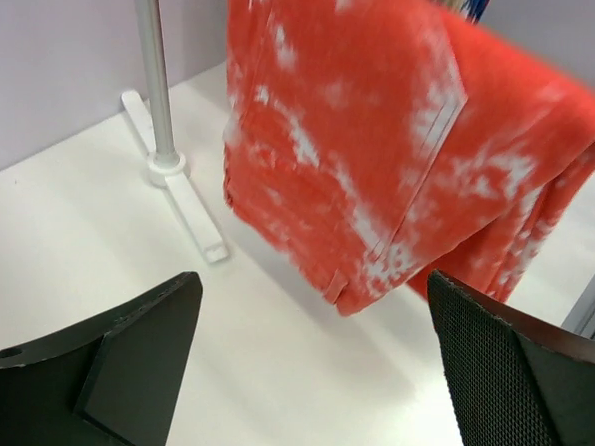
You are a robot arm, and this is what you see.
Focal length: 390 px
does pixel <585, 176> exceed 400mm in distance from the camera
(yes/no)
No
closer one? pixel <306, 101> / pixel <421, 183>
Pixel <421, 183> is the nearer one.
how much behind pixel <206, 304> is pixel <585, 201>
About 95mm further away.
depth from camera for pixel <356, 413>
Estimated at 395mm.
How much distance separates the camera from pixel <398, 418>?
It's about 391mm away.
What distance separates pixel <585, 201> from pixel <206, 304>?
Around 557mm.
